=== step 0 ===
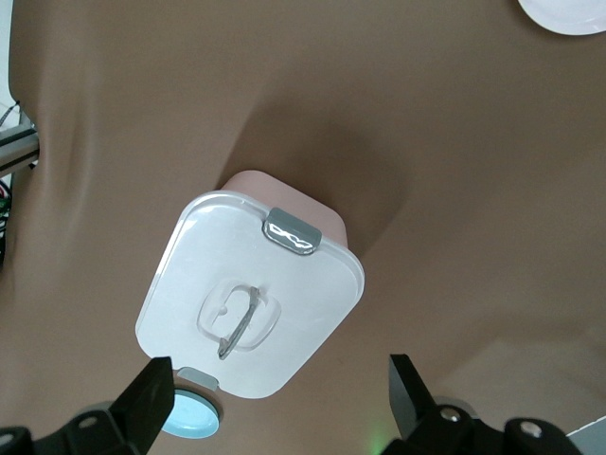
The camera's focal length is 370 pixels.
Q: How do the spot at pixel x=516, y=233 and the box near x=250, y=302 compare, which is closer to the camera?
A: the box near x=250, y=302
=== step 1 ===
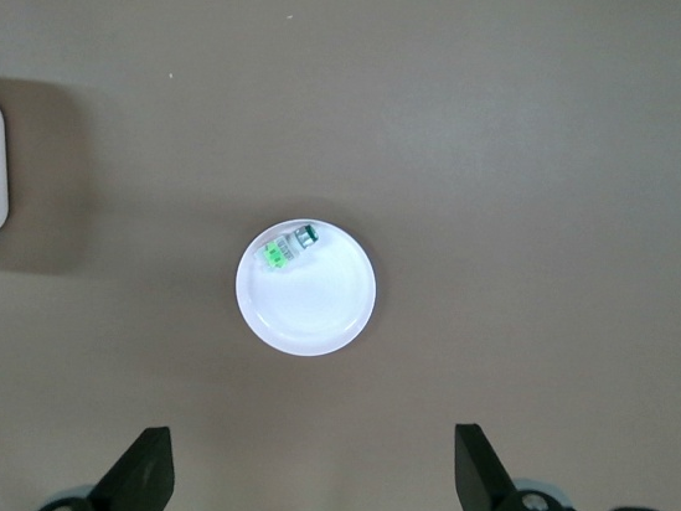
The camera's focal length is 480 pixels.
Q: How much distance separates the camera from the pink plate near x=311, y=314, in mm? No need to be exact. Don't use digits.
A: six hundred fifty-two millimetres
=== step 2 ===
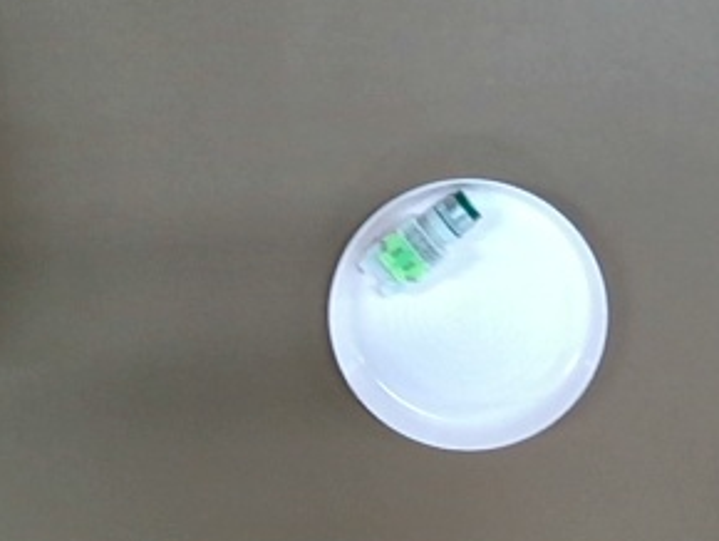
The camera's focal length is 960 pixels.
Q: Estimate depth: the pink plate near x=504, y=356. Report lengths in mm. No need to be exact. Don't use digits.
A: six hundred fifty-six millimetres
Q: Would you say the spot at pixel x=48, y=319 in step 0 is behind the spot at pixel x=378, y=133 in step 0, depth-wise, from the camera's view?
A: yes
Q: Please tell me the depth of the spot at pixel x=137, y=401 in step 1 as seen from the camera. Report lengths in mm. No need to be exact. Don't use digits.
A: six hundred ninety-seven millimetres
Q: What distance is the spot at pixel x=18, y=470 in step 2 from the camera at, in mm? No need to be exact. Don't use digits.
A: seven hundred seventeen millimetres
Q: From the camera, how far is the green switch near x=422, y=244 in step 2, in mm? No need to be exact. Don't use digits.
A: six hundred twenty-three millimetres
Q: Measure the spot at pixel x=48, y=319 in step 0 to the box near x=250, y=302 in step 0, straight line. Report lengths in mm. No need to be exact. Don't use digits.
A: five hundred eighty-three millimetres
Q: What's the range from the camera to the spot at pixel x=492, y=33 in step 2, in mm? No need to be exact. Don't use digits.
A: six hundred twenty millimetres
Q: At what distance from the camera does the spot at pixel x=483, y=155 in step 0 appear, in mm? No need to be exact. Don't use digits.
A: four hundred ninety-five millimetres
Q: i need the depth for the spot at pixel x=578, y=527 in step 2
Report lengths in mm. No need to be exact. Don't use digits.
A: six hundred seventy-three millimetres
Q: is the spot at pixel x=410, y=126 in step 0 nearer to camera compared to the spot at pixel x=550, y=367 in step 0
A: yes
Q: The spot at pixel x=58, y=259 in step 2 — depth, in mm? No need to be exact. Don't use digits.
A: six hundred eighty-six millimetres
